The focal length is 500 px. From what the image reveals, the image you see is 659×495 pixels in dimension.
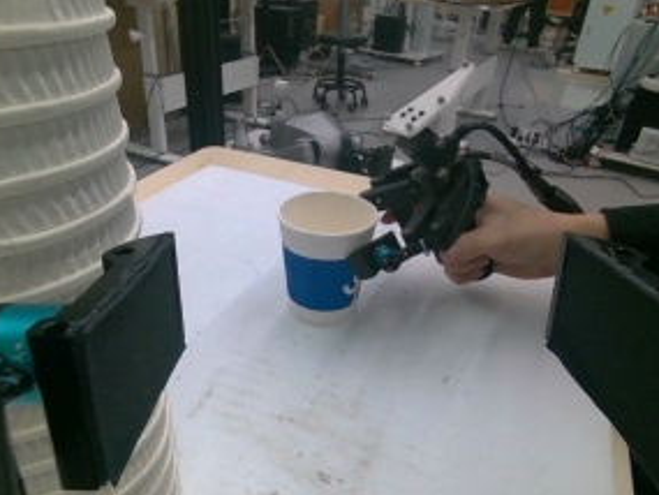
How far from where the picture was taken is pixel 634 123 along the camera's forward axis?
2.479 meters

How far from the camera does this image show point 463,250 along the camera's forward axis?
410 mm

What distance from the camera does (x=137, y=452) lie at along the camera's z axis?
173 millimetres

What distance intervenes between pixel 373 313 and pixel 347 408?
111 mm

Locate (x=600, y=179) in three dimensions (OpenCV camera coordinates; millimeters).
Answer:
(1300, -327, 2427)

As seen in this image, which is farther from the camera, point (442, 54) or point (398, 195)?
point (442, 54)

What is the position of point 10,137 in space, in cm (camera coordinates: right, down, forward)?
(-6.8, -2.3, 10.6)

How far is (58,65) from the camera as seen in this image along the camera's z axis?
109 mm

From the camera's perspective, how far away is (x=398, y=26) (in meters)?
4.367

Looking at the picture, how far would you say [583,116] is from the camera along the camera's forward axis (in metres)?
2.734

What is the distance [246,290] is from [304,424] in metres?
0.159

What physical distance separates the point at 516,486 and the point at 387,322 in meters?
0.164

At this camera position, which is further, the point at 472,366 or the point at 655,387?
the point at 472,366

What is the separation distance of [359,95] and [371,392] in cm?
324.0

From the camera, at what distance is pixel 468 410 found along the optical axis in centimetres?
34.9

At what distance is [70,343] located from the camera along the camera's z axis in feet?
0.216

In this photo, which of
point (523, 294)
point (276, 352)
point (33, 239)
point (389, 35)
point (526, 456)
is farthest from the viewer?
point (389, 35)

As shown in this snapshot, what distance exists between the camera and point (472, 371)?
0.382m

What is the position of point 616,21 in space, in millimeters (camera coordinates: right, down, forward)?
(2219, -1746, 3922)

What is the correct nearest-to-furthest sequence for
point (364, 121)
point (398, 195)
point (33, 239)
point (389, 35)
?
point (33, 239)
point (398, 195)
point (364, 121)
point (389, 35)

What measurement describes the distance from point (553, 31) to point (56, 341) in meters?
5.073

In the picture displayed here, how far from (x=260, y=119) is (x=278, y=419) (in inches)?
103.31

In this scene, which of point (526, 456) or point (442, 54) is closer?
point (526, 456)
